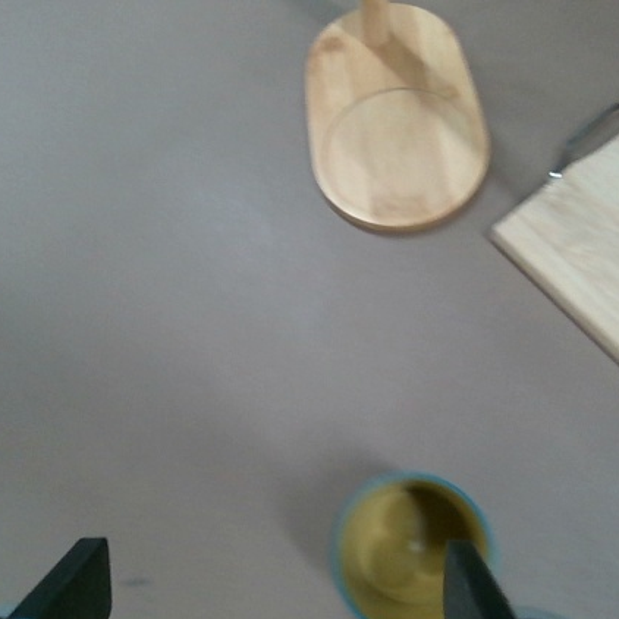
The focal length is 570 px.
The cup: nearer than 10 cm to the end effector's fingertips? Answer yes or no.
no
